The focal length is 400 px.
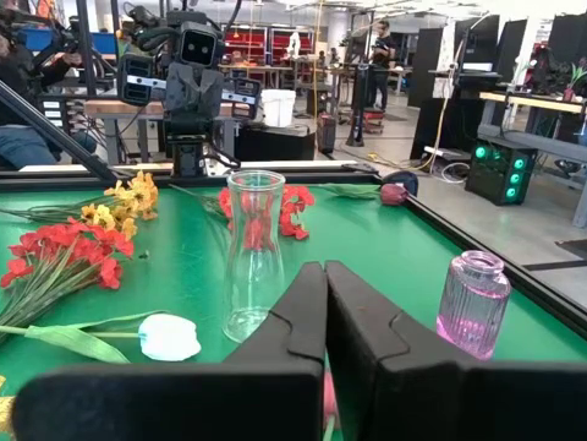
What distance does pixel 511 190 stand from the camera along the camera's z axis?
316.6 centimetres

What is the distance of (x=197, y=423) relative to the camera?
0.035m

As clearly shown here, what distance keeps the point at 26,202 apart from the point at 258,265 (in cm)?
49.5

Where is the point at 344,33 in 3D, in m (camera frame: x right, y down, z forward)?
(0.592, -2.192, 4.634)

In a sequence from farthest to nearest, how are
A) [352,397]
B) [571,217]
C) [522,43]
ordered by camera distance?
[522,43]
[571,217]
[352,397]

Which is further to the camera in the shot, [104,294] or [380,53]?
[380,53]

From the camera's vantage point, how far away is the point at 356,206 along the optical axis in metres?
0.683

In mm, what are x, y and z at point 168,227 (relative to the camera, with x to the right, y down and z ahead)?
(-179, 9, 556)

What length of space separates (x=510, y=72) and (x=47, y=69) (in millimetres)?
3606

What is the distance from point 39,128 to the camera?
63.2cm

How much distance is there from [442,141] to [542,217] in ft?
4.412

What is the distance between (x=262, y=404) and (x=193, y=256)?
464mm

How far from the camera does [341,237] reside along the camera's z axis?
564 mm

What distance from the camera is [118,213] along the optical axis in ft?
1.601

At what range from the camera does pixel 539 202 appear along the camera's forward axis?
3.275 meters

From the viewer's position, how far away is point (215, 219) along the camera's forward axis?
58.8cm

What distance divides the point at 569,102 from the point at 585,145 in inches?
13.10

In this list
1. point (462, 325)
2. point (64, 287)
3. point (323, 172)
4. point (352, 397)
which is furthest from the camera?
point (323, 172)

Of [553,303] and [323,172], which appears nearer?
[553,303]

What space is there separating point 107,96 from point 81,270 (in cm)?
176.4

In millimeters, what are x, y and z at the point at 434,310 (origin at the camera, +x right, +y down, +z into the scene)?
(145, 92, 412)

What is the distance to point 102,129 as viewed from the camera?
6.297 ft

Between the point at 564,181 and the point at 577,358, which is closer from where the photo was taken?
the point at 577,358
